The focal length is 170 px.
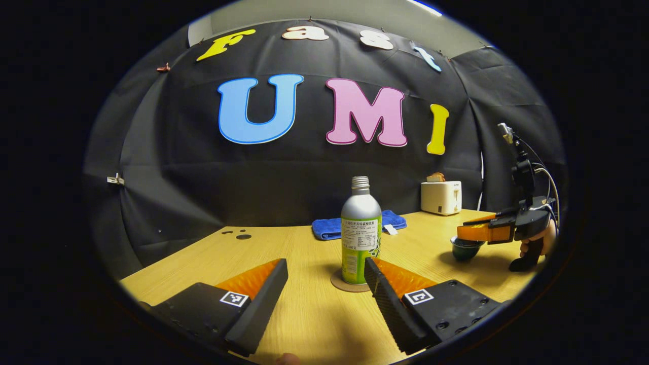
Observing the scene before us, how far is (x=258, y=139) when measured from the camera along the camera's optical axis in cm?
49.6

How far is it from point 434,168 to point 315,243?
0.691m

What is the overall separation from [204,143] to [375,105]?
0.664m

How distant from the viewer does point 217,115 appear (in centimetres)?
43.9

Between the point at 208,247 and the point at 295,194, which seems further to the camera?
the point at 295,194

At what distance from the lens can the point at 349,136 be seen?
1.815ft

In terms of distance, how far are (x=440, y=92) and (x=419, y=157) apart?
481 mm

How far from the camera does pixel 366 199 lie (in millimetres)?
218

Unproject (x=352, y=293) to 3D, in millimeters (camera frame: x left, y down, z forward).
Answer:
(-44, 190, 193)

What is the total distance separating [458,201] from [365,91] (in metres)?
0.667

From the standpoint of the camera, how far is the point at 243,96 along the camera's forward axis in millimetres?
444

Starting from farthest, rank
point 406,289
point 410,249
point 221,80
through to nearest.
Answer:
point 221,80 → point 410,249 → point 406,289

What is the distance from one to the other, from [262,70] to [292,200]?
592 millimetres

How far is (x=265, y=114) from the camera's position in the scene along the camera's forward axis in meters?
0.480

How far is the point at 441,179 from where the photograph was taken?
0.613 m

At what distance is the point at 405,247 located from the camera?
0.346 m

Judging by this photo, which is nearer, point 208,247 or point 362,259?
point 362,259

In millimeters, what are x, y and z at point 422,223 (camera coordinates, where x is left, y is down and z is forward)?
(-375, 169, 519)

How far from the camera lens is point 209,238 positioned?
0.433m

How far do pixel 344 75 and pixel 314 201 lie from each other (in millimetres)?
580

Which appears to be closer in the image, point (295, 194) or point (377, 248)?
point (377, 248)

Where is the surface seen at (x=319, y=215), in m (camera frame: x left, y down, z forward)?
(0.017, 0.136, 0.615)

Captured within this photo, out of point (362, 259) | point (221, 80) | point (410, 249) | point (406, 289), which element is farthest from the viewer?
point (221, 80)
